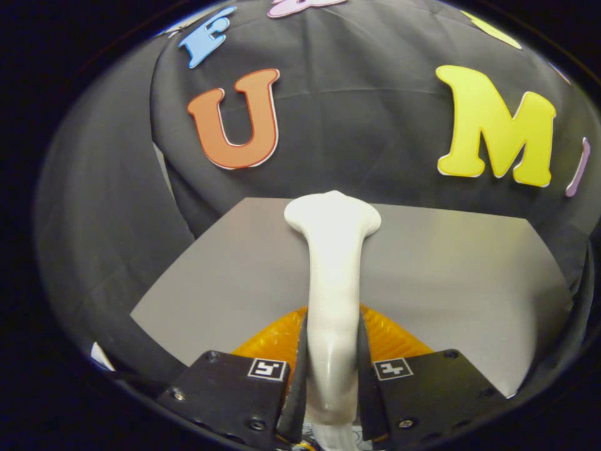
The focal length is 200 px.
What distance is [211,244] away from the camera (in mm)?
212

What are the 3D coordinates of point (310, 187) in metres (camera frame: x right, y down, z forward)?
(0.020, -0.097, 0.446)

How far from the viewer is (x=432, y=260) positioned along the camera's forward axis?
144 mm

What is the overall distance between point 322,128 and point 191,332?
0.408 metres

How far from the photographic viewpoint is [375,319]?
10.9cm

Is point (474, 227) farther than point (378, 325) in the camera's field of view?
Yes

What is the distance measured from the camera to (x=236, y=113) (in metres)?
0.365

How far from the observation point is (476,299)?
0.099 metres

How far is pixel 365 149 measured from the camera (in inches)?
13.91

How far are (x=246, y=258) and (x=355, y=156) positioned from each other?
12.18 inches

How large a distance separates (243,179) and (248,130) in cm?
14.1

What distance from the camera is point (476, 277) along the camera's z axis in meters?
0.115

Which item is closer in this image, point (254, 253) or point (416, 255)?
point (416, 255)

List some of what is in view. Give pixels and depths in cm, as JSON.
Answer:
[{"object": "grey tabletop", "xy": [461, 275], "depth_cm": 12.2}]

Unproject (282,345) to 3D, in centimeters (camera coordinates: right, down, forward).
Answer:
(-1.3, 7.1, 8.7)

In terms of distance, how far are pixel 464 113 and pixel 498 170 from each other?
17.4 centimetres

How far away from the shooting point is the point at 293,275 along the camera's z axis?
16.2 centimetres

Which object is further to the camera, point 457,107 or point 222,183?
point 222,183
